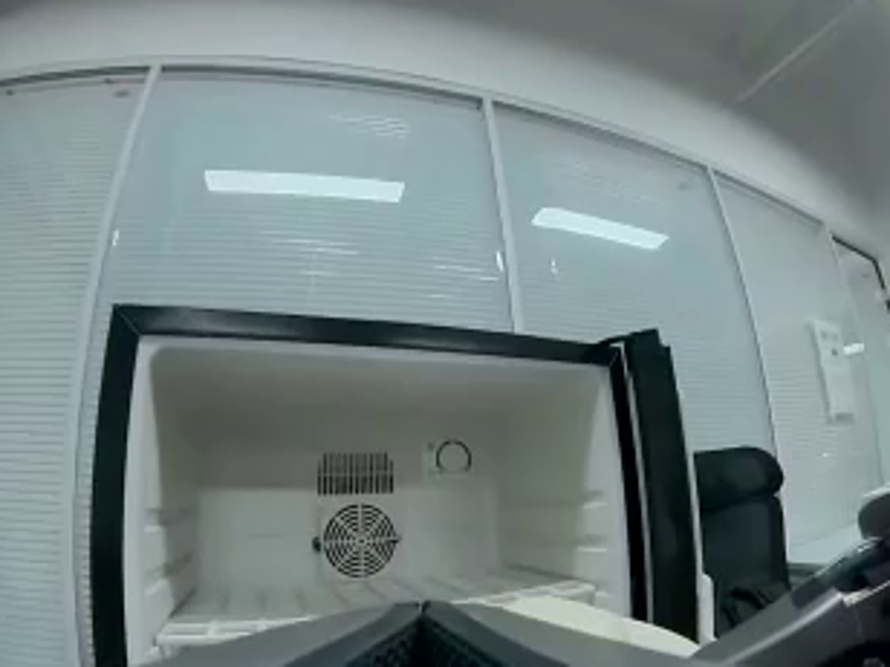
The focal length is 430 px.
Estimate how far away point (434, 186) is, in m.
1.149
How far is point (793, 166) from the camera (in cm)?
192.3
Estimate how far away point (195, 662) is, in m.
0.073
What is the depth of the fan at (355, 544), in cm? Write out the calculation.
Real size ≈ 7.6 cm
Opposite edges: (334, 566), (385, 515)
Size in the image = sqrt((385 - 334)^2 + (566 - 515)^2) = 72 px
Depth = focal length * real size / size in the image = 430 * 7.6 / 72 = 45.4 cm
